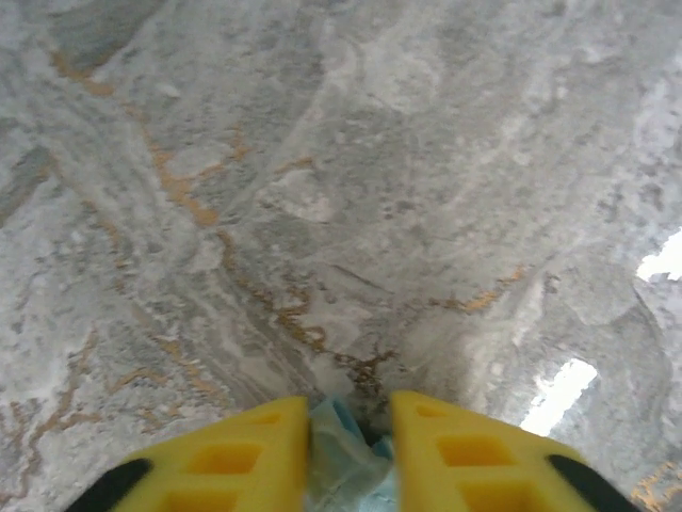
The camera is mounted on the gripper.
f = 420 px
Measured from the camera, pixel (650, 289) is 0.084 m away.
The distance from the shirt at (341, 460) to pixel (165, 461) is 0.036 m.
Straight-line distance, pixel (465, 157) to pixel (579, 267): 0.032 m.
Between pixel (445, 417) and pixel (173, 248), the distance is 0.065 m.
